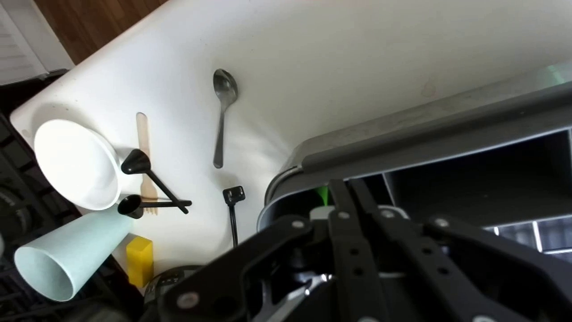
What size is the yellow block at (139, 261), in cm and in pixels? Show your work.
True size ≈ 8.7 cm
Edges: (138, 236), (141, 287)
Apparent size = √((141 − 138)² + (287 − 236)²) = 51 px
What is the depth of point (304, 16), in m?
0.317
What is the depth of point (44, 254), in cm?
43.3
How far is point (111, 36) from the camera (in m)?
1.363
